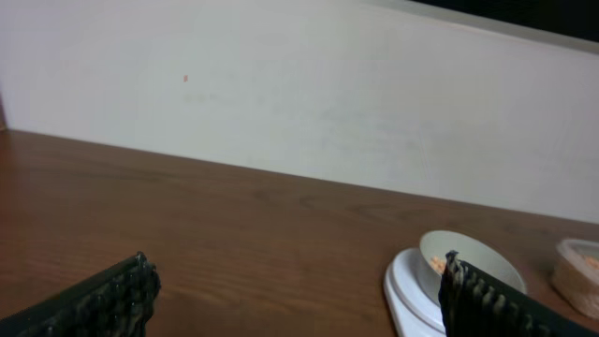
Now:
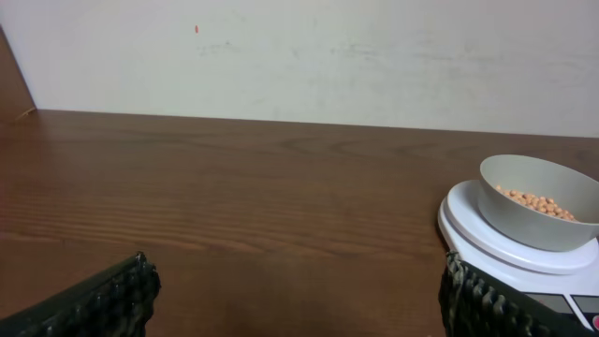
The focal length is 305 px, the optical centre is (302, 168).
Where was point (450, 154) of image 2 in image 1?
[401, 218]
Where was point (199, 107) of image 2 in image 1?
[177, 145]
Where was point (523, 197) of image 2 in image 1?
hidden
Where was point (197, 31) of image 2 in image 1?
[185, 80]
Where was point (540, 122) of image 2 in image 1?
[479, 193]
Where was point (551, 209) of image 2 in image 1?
hidden
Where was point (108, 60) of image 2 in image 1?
[93, 91]
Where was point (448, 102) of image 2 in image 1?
[404, 168]
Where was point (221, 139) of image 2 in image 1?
[196, 183]
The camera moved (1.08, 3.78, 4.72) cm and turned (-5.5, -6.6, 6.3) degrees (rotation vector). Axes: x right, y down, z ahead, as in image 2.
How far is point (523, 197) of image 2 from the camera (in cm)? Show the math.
Match in image 1: hidden, so can't triangulate
Estimated depth ≈ 34.6 cm
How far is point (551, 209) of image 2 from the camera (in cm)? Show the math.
Match in image 1: hidden, so can't triangulate
Estimated depth ≈ 31.4 cm
